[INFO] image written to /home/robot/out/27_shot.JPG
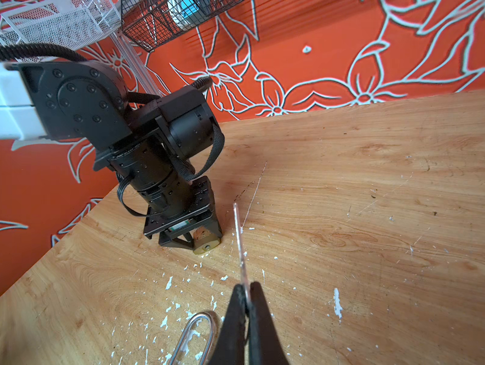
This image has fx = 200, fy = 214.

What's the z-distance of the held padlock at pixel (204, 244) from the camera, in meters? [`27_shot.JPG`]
0.346m
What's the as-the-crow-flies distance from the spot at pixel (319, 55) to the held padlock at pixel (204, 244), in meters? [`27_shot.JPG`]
0.462m
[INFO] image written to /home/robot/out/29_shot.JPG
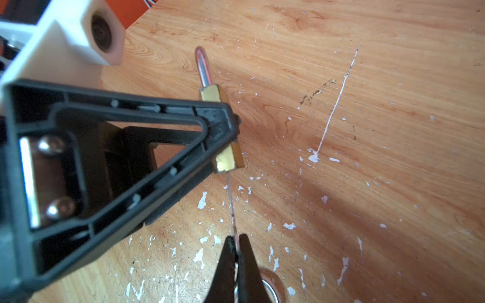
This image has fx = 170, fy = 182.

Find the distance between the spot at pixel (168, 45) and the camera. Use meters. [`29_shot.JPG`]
0.377m
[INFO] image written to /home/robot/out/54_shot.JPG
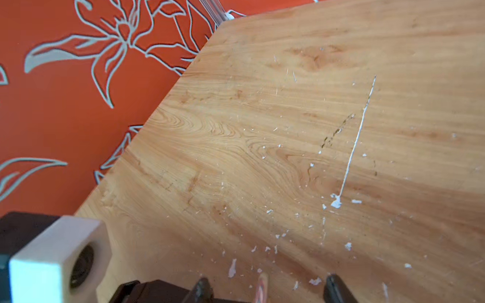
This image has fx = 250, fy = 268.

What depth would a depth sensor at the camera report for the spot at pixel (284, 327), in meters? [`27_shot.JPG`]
0.237m
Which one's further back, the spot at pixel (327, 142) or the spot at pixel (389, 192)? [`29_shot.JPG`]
The spot at pixel (327, 142)
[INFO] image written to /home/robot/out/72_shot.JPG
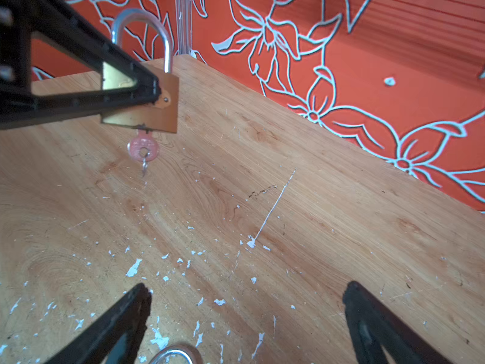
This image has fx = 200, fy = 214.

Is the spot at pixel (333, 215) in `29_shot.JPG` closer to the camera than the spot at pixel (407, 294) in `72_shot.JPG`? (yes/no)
Yes
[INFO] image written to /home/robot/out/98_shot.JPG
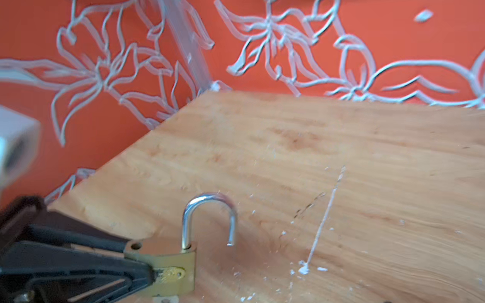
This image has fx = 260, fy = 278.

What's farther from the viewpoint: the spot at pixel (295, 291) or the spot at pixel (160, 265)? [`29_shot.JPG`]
The spot at pixel (160, 265)
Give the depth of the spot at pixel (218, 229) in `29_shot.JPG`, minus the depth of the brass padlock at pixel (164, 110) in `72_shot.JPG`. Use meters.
0.044m
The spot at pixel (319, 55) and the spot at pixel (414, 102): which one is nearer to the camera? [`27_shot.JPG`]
The spot at pixel (414, 102)
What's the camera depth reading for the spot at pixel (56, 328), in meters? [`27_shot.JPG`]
0.378m
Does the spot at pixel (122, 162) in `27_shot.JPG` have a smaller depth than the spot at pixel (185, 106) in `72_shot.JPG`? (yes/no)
Yes
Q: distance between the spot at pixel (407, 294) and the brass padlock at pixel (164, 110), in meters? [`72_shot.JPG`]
0.345m
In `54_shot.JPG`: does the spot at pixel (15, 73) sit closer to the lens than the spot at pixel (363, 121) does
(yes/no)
No
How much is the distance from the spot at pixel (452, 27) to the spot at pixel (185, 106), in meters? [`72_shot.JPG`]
0.510m
